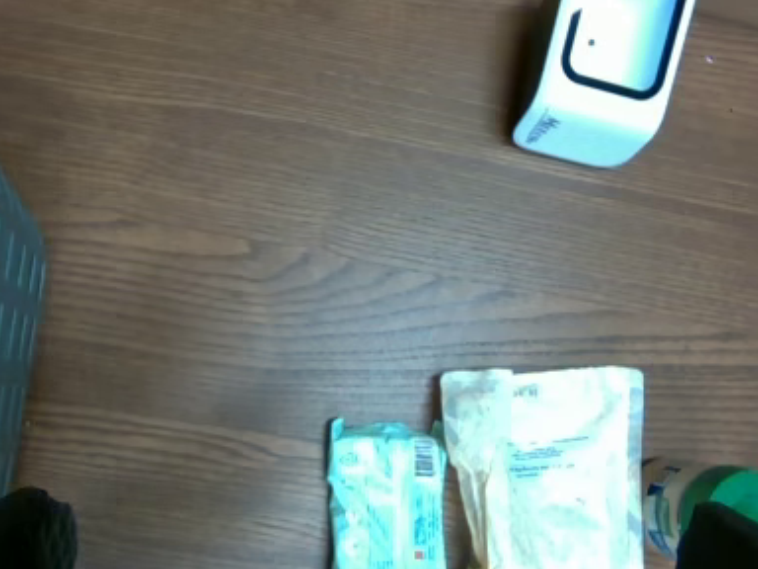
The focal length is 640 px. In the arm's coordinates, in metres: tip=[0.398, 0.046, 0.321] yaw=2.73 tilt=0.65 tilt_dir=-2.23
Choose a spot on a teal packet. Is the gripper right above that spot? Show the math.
Teal packet: at (389, 459)
Spot straight below the gripper: (274, 437)
Gap right in the image: about 0.072 m
Gap up in the image: about -0.012 m
Image right, in the arm's axes = (cos(yaw), sin(yaw)) = (cos(2.73), sin(2.73)) = (-0.916, 0.400)
Image up, in the arm's axes = (-sin(yaw), cos(yaw)) = (-0.400, -0.916)
Move = gap right * image right + gap up * image up = 0.072 * (-0.916, 0.400) + (-0.012) * (-0.400, -0.916) = (-0.061, 0.040) m
Target = tip + move = (0.398, 0.046) + (-0.061, 0.040) = (0.337, 0.086) m
Distance to move = sqrt((-0.061)^2 + 0.040^2) = 0.073 m
Lined up (within 0.02 m)? 0.073 >= 0.02, so no
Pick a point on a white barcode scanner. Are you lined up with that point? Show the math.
White barcode scanner: at (616, 10)
Spot straight below the gripper: (274, 437)
Gap right in the image: about 0.206 m
Gap up in the image: about 0.275 m
Image right, in the arm's axes = (cos(yaw), sin(yaw)) = (cos(2.73), sin(2.73)) = (-0.916, 0.400)
Image up, in the arm's axes = (-sin(yaw), cos(yaw)) = (-0.400, -0.916)
Move = gap right * image right + gap up * image up = 0.206 * (-0.916, 0.400) + 0.275 * (-0.400, -0.916) = (-0.299, -0.170) m
Target = tip + move = (0.398, 0.046) + (-0.299, -0.170) = (0.099, -0.124) m
Distance to move = sqrt((-0.299)^2 + (-0.170)^2) = 0.344 m
Lined up (within 0.02 m)? 0.344 >= 0.02, so no
